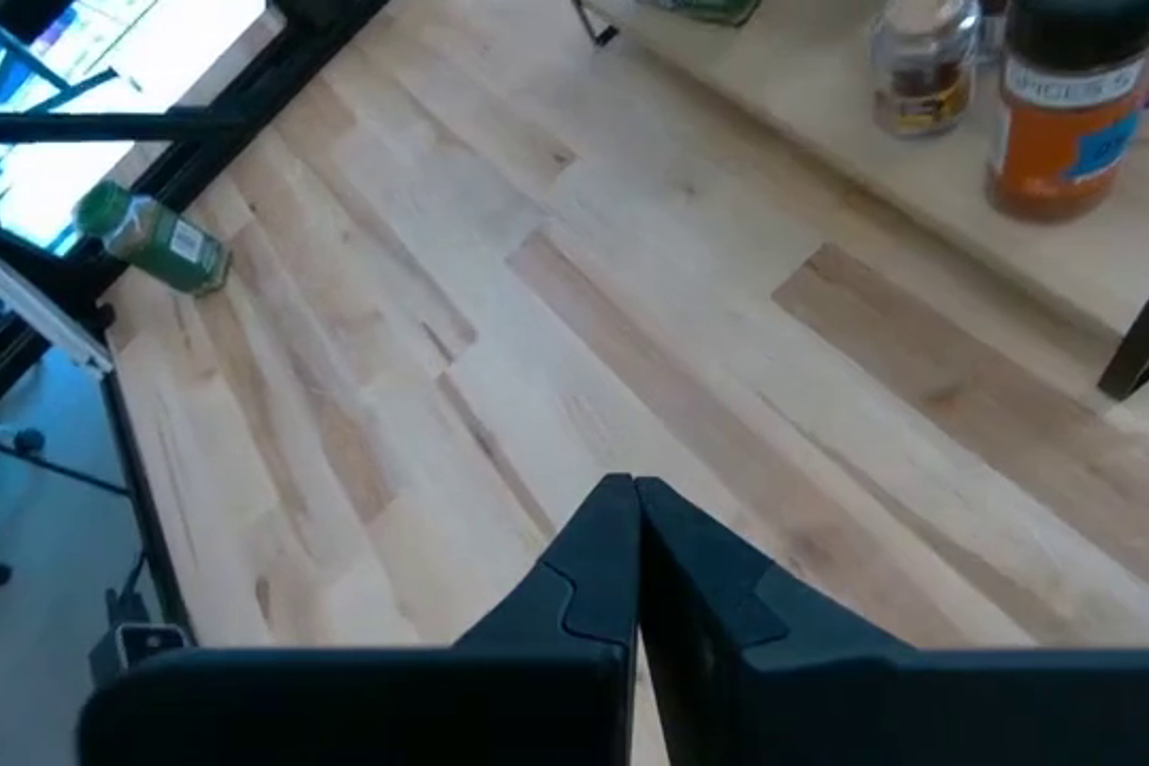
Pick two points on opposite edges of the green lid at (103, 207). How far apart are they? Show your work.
Physical size ≈ 4.3 cm
Opposite edges: (81, 230), (122, 189)
Size in pixels = √((122 − 81)² + (230 − 189)²) = 58 px
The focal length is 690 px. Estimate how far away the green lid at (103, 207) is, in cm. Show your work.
Distance = focal length × physical size / size in pixels = 690 × 4.3 / 58 = 51.2 cm
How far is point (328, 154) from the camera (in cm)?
60.2
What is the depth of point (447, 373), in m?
0.444
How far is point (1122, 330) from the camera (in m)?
0.251
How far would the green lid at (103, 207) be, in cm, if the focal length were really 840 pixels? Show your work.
Distance = focal length × physical size / size in pixels = 840 × 4.3 / 58 = 62.3 cm
